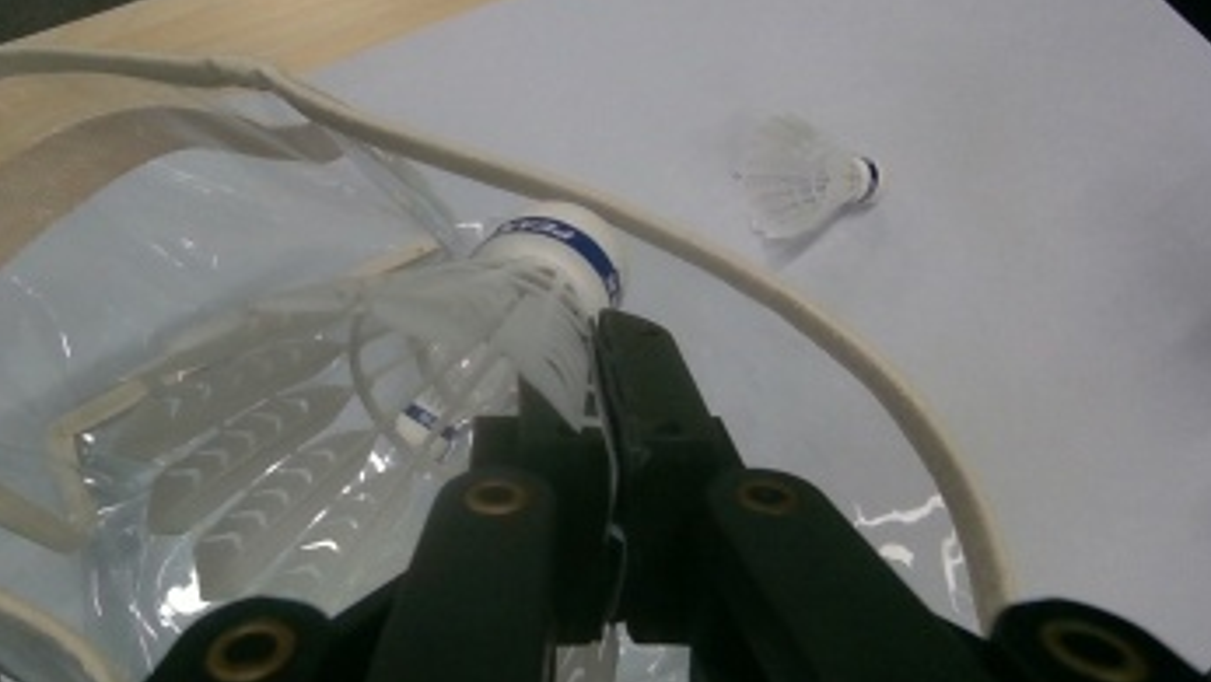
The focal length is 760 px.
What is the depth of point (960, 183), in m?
0.454
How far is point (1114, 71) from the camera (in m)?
0.507
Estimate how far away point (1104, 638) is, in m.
0.058
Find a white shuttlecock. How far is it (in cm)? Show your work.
Pixel: (806, 176)
Endpoints: (743, 188), (858, 157)
Apparent size = √((858 − 743)² + (188 − 157)²) = 119 px
Real size ≈ 6.2 cm
Depth = focal length × real size ÷ apparent size = 760 × 6.2 ÷ 119 = 39.6 cm
